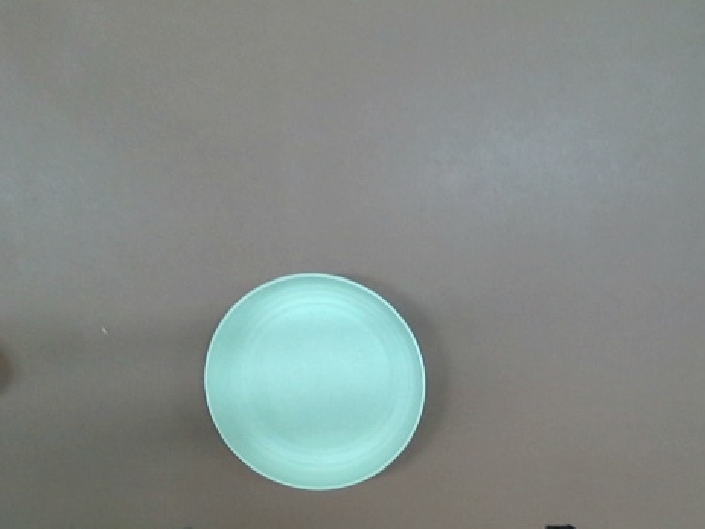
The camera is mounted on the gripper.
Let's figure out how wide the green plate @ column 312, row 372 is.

22.4 centimetres

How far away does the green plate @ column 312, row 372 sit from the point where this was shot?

61.6 centimetres

